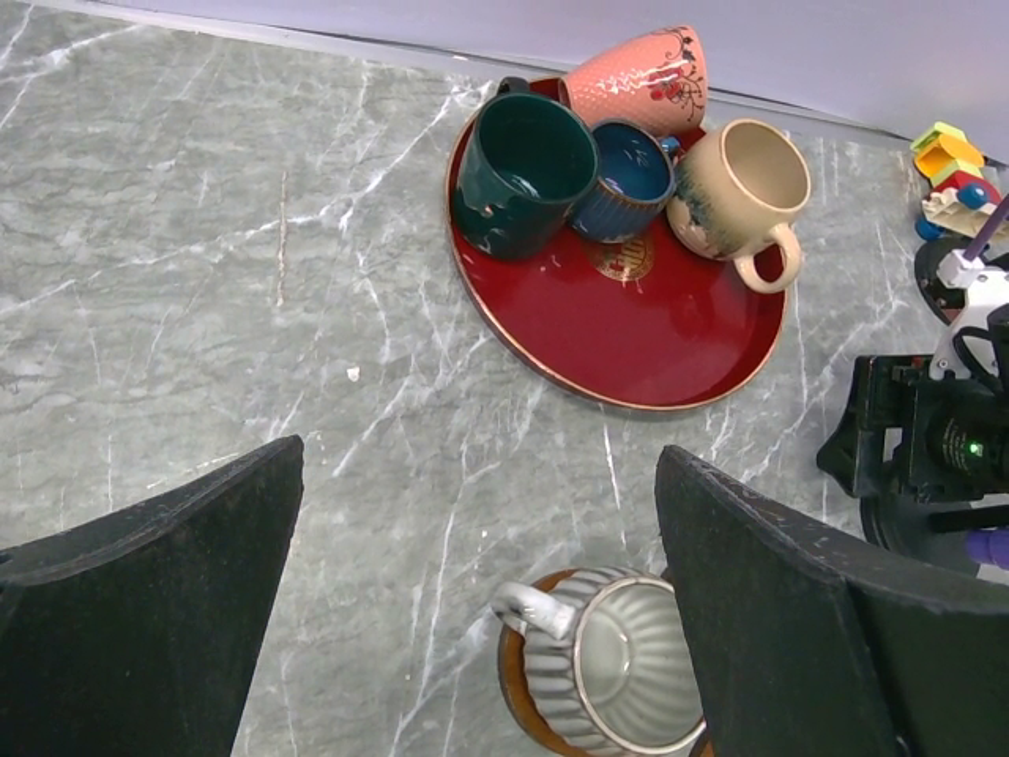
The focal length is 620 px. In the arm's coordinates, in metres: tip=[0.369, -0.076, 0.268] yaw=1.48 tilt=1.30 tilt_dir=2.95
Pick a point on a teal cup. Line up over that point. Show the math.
Teal cup: at (530, 158)
Going straight down, the gripper lands at: (357, 568)
Offset right in the picture ~ 0.091 m
Offset up in the picture ~ 0.291 m
Picture right, in the arm's axes = (cos(yaw), sin(yaw)) = (cos(1.48), sin(1.48)) = (0.091, 0.996)
Picture up, in the arm's axes = (-sin(yaw), cos(yaw)) = (-0.996, 0.091)
Move = offset right * picture right + offset up * picture up = 0.091 * (0.091, 0.996) + 0.291 * (-0.996, 0.091) = (-0.282, 0.117) m
Goal = tip + move = (0.369, -0.076) + (-0.282, 0.117) = (0.087, 0.041) m
Distance to move = sqrt((-0.282)**2 + 0.117**2) = 0.305 m
Lined up before moving (within 0.02 m)? 0.305 >= 0.02, so no
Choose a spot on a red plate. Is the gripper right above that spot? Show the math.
Red plate: at (639, 324)
Going straight down, the gripper lands at: (357, 568)
Offset right in the picture ~ 0.199 m
Offset up in the picture ~ 0.195 m
Picture right, in the arm's axes = (cos(yaw), sin(yaw)) = (cos(1.48), sin(1.48)) = (0.091, 0.996)
Picture up, in the arm's axes = (-sin(yaw), cos(yaw)) = (-0.996, 0.091)
Move = offset right * picture right + offset up * picture up = 0.199 * (0.091, 0.996) + 0.195 * (-0.996, 0.091) = (-0.176, 0.216) m
Goal = tip + move = (0.369, -0.076) + (-0.176, 0.216) = (0.193, 0.140) m
Distance to move = sqrt((-0.176)**2 + 0.216**2) = 0.279 m
Lined up (within 0.02 m)? 0.279 >= 0.02, so no
